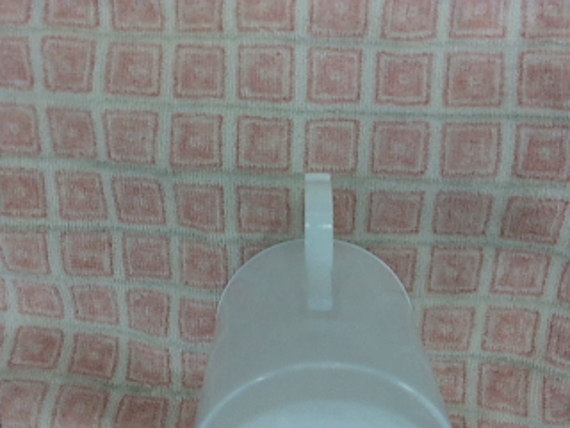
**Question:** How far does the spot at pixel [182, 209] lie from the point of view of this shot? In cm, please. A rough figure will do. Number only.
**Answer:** 19

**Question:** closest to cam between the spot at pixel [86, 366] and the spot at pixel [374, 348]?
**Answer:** spot at pixel [374, 348]

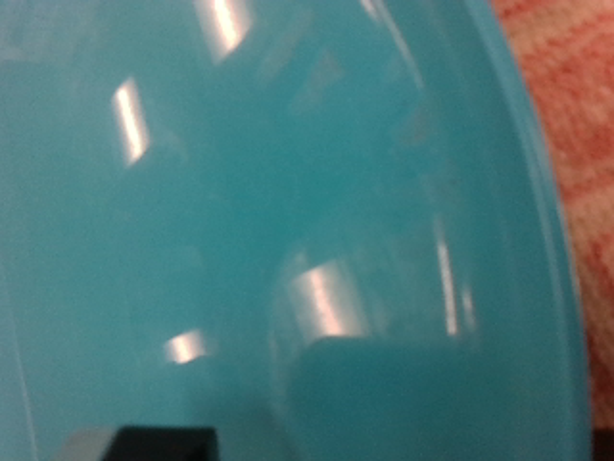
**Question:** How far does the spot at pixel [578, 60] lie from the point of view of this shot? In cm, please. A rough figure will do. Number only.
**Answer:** 7

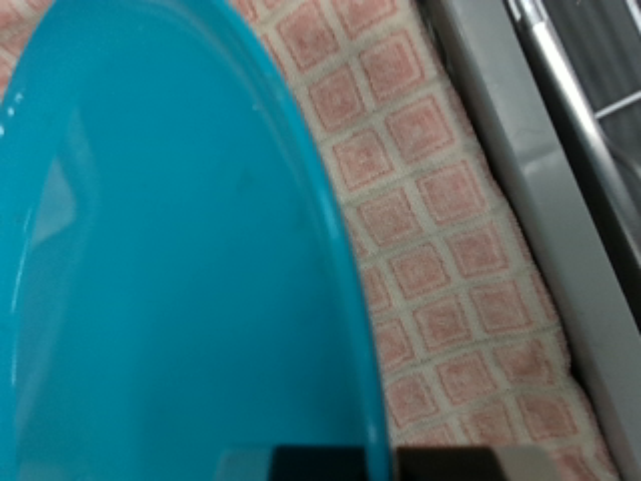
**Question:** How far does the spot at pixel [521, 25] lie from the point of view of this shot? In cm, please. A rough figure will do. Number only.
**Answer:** 18

